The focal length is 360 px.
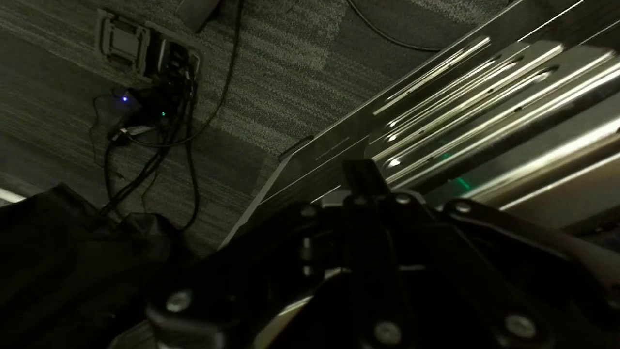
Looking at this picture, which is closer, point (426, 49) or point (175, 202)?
point (426, 49)

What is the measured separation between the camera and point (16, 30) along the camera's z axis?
139.6 cm

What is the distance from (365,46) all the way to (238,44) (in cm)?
44.3

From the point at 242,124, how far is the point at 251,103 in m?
0.09

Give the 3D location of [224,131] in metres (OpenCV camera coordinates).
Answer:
(-0.337, -0.171, 1.378)

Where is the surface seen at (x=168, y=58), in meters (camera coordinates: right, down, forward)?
(-0.525, -0.429, 1.314)

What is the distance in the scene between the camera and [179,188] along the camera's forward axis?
1510mm

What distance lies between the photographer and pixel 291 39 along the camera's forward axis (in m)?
1.20

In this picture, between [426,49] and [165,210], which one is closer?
[426,49]

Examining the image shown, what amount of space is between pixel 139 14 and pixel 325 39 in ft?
2.26

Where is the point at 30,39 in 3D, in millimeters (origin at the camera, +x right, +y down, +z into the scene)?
(-1099, -530, 1397)

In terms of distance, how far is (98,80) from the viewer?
4.570ft

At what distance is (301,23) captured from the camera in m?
1.17

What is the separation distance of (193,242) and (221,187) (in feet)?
1.07

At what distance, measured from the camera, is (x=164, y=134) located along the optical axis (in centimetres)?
142.8

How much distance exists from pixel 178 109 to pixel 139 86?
0.17m

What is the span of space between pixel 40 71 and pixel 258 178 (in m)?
0.98

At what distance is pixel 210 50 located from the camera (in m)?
1.28

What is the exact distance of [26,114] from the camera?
1528 millimetres

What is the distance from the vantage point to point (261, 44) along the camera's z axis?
1.23 meters
